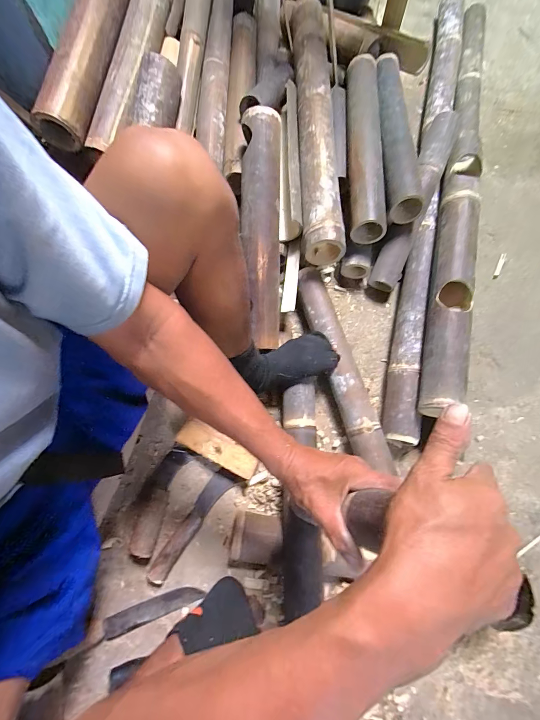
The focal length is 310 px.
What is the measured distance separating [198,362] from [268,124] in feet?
1.830

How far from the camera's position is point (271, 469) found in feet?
1.197

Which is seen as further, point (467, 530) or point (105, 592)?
point (105, 592)

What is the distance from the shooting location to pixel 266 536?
0.557m

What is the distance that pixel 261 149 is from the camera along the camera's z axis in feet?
2.033

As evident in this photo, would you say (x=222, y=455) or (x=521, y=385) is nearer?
(x=222, y=455)

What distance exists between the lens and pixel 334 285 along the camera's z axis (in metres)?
0.762

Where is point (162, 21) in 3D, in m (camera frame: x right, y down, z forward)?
(-0.249, -0.782, 0.710)

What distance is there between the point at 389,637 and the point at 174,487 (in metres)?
0.536

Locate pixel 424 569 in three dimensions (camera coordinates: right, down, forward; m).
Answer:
(0.091, 0.124, 0.181)

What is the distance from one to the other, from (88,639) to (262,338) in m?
0.604

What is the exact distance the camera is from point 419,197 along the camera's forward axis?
638 millimetres

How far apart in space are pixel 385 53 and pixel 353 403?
897 millimetres

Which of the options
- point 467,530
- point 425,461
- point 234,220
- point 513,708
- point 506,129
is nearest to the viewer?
point 467,530

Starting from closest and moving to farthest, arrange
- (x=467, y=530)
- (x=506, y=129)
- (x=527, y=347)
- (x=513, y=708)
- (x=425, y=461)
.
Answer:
1. (x=467, y=530)
2. (x=425, y=461)
3. (x=513, y=708)
4. (x=527, y=347)
5. (x=506, y=129)

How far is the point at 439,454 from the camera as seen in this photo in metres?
0.222

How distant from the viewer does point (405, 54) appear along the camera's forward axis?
783mm

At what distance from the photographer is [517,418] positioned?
0.676m

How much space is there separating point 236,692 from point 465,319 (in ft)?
2.069

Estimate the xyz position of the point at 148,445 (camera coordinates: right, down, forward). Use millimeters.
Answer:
(-252, 177, 638)

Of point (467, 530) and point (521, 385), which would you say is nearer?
point (467, 530)

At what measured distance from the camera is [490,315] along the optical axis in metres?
0.749

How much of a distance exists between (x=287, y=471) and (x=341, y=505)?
0.223 feet
